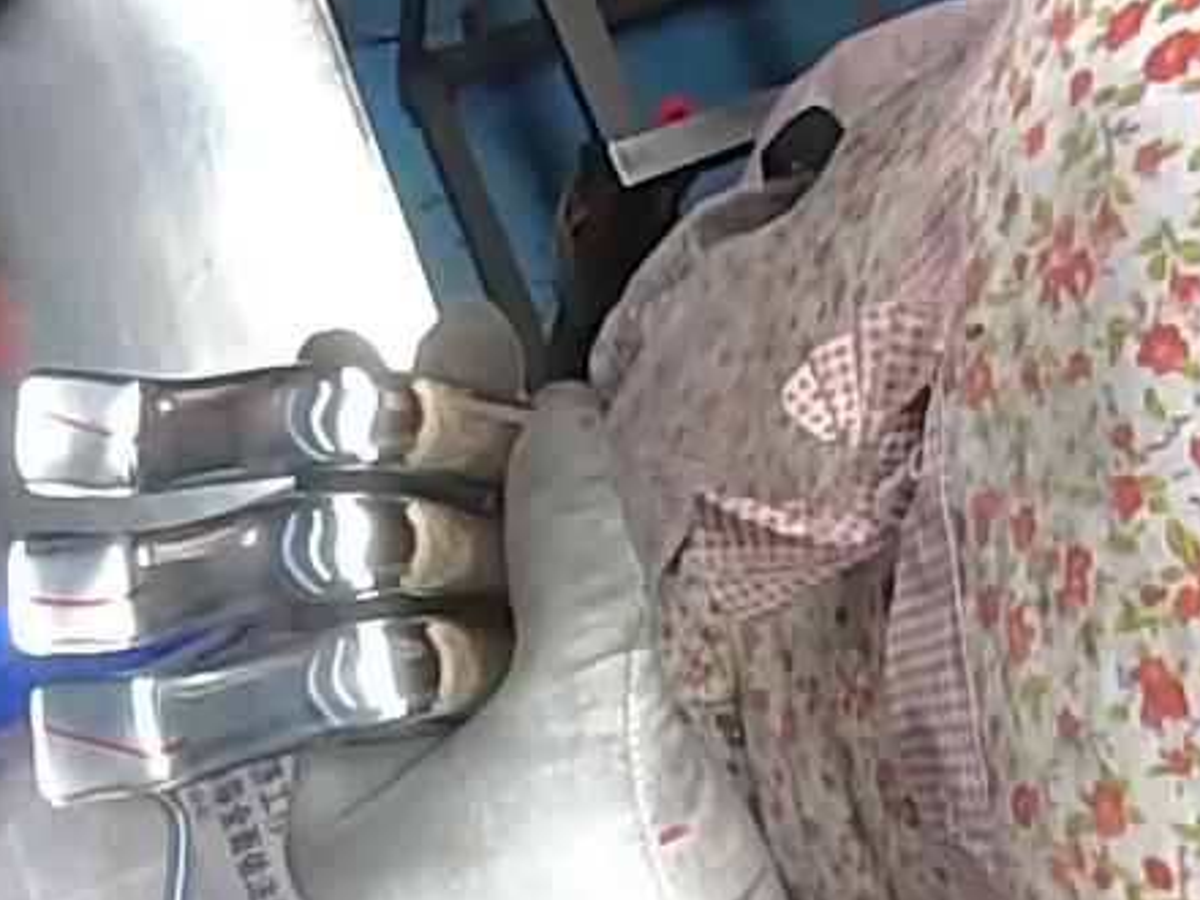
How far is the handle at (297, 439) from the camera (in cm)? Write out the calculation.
Opposite edges: (10, 436), (519, 426)
True span: about 8.5 cm
Span in pixels = sqrt((519 - 10)^2 + (436 - 426)^2) = 509 px
Focal length: about 1510 px
Depth = focal length * true span / span in pixels = 1510 * 8.5 / 509 = 25.2 cm
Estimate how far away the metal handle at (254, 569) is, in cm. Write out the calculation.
Opposite edges: (5, 610), (500, 535)
True span: about 8.2 cm
Span in pixels = sqrt((500 - 5)^2 + (610 - 535)^2) = 501 px
Depth = focal length * true span / span in pixels = 1510 * 8.2 / 501 = 24.7 cm
